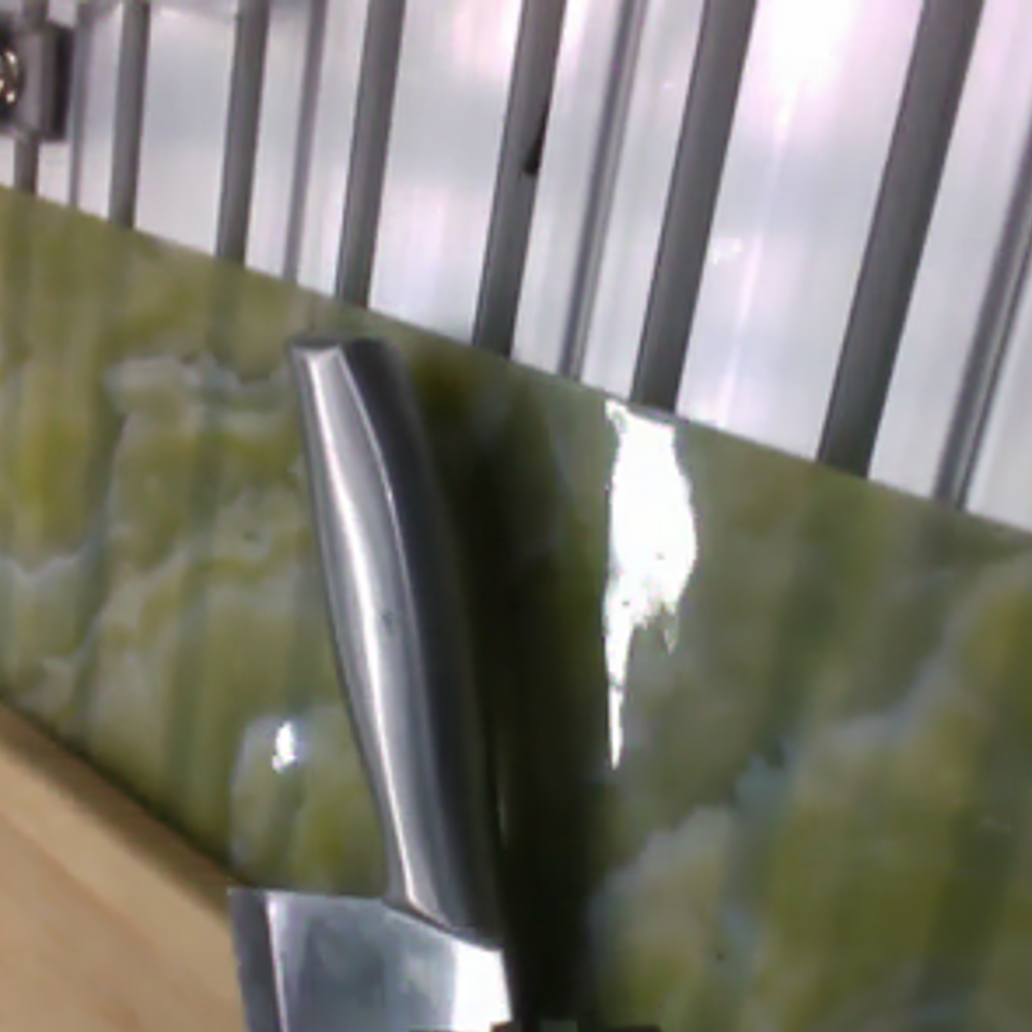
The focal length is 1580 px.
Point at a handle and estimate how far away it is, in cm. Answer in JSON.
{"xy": [383, 512], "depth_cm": 29.2}
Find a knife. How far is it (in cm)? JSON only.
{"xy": [365, 974], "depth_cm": 32.0}
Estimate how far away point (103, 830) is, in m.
0.378
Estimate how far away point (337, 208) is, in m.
0.324
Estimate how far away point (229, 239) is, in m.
0.347
